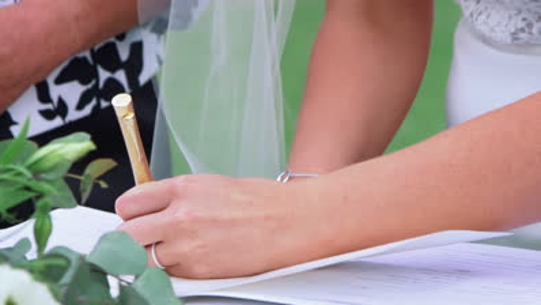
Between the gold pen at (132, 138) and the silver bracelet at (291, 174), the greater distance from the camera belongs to the silver bracelet.
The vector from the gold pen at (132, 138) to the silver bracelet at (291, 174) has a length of 7.0 inches.
